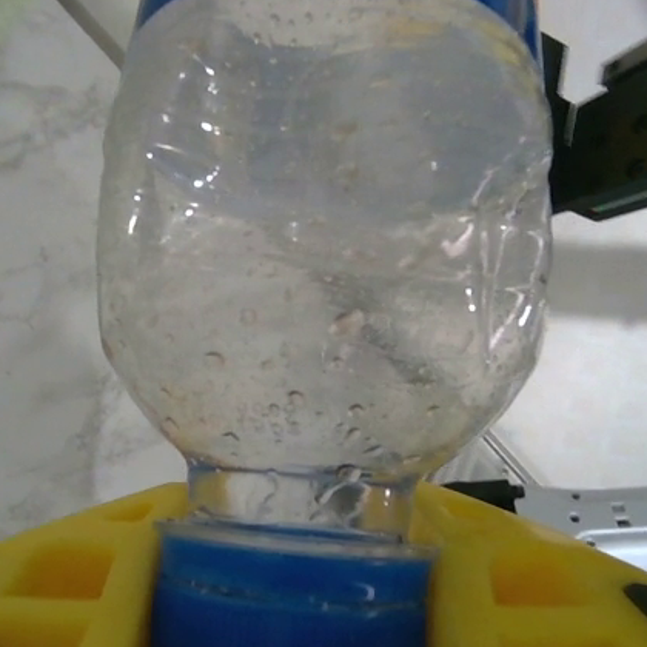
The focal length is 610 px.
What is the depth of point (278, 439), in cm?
6.7
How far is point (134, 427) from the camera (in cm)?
45.7
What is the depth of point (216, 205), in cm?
7.1
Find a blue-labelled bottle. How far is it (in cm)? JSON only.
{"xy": [325, 216], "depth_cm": 6.9}
